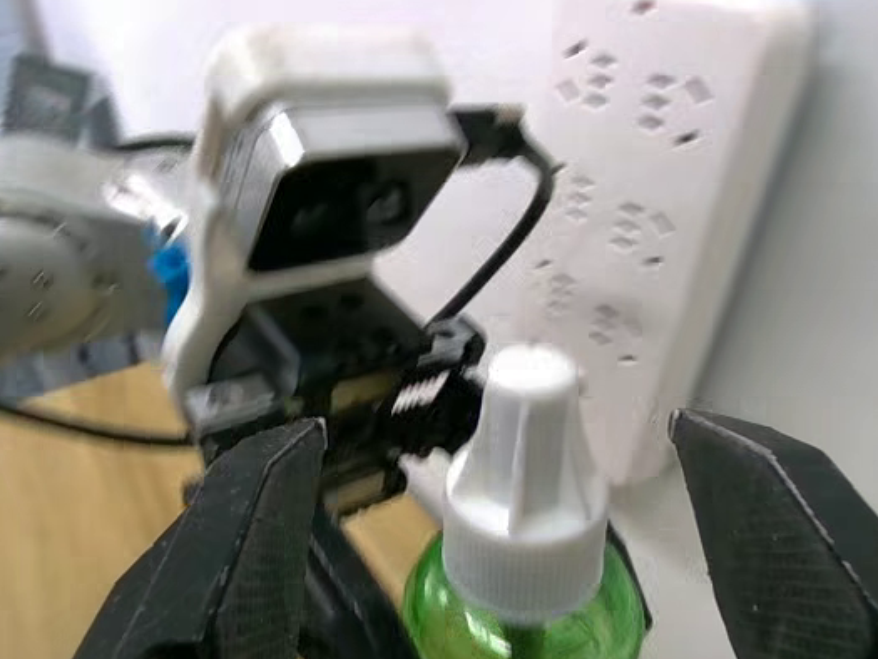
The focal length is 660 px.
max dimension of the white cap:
5 cm.
